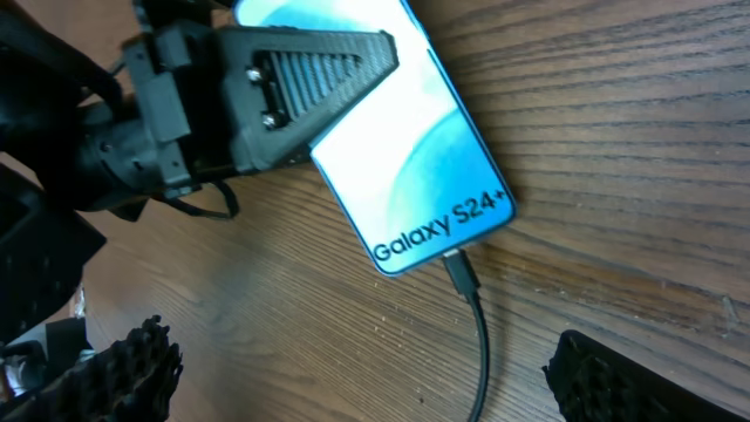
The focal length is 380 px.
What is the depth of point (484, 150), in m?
0.171
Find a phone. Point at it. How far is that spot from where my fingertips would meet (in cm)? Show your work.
Where the fingertips would meet: at (371, 349), depth ~ 9.5 cm
Phone: at (402, 157), depth ~ 18.2 cm
Ahead = object depth - fingertip depth = 18.2 - 9.5 = 8.7 cm
Right of the fingertips ~ 1.5 cm
Down from the fingertips ~ -5.9 cm
Distance = sqrt(ahead**2 + right**2 + down**2) = sqrt(8.7**2 + 1.5**2 + (-5.9)**2) = 10.6 cm
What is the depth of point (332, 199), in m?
0.269
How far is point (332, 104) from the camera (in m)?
0.170
